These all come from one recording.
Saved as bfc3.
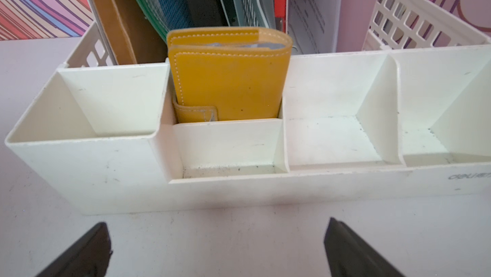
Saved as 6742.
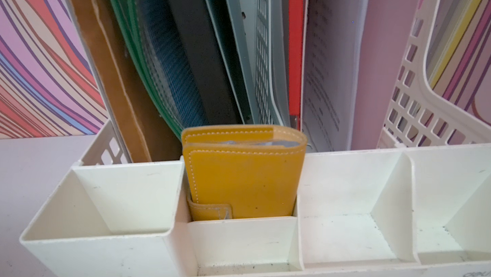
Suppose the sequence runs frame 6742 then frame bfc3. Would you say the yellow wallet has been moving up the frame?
yes

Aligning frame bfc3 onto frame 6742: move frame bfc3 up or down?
down

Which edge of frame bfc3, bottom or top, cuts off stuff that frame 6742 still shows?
top

